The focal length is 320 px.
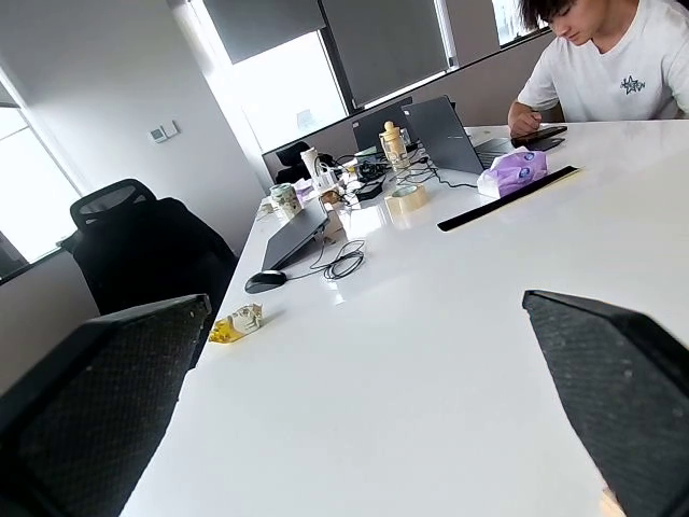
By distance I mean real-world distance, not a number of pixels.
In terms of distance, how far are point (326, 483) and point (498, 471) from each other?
0.505 feet

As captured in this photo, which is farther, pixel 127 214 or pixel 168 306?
pixel 127 214

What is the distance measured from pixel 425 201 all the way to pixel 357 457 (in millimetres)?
690

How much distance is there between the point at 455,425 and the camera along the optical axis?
0.311 metres

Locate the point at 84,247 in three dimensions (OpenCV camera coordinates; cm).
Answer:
(-108.0, -12.8, 130.2)

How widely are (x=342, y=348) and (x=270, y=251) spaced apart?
21.69 inches

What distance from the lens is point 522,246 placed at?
531mm

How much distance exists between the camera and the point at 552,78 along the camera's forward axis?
104.9cm

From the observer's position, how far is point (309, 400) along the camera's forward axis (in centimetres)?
40.8

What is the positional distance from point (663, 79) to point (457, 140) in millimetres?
532

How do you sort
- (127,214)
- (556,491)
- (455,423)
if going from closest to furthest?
(556,491)
(455,423)
(127,214)

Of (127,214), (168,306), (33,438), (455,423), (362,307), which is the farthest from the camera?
(127,214)

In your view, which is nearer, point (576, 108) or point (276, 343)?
point (276, 343)

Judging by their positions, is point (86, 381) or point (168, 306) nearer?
point (86, 381)

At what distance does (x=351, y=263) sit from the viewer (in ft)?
2.347

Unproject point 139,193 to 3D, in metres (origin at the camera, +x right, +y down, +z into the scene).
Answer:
(-0.941, -0.374, 1.425)

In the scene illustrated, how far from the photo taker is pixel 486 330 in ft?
1.320

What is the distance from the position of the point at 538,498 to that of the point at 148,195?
168.8cm

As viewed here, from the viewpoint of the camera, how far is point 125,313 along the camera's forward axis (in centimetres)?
6.8

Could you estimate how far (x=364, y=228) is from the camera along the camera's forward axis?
2.851 feet

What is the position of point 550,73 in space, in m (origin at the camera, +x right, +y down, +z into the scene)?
(0.627, -0.661, 1.050)

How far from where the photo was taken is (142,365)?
0.066 metres

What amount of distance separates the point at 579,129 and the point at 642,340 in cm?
111.1
